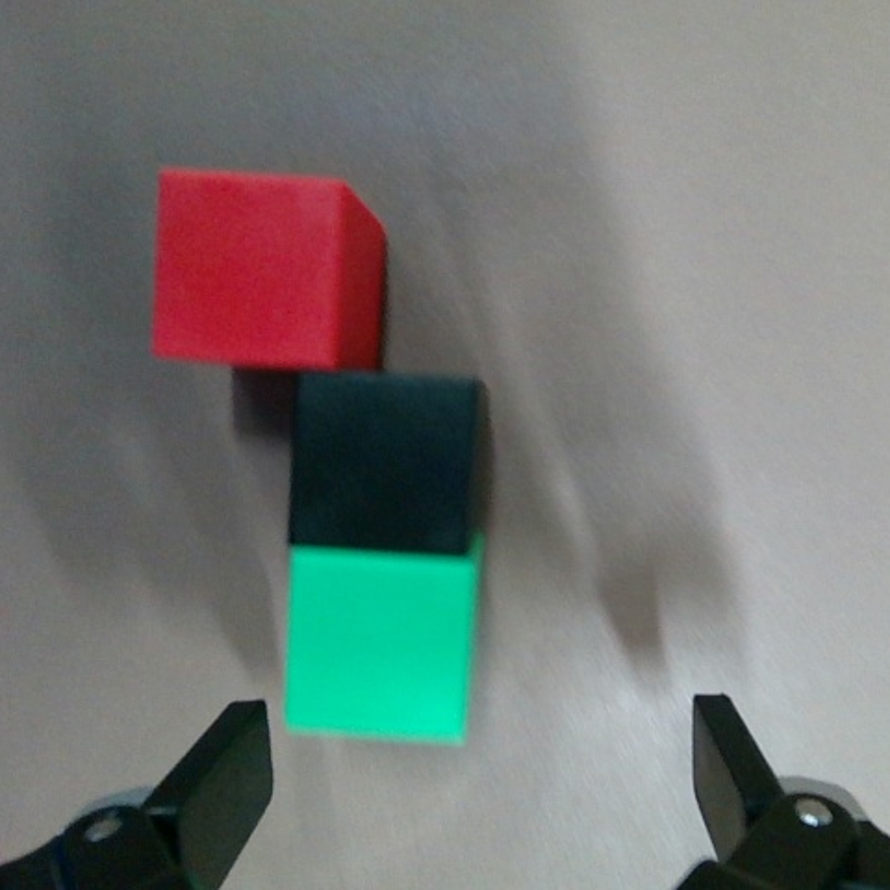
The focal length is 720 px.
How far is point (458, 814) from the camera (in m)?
0.175
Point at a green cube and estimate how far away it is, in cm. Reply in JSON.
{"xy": [382, 622], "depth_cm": 12.8}
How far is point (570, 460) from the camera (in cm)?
17.1
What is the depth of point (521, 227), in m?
0.168
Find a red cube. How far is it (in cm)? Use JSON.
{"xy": [271, 260], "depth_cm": 12.3}
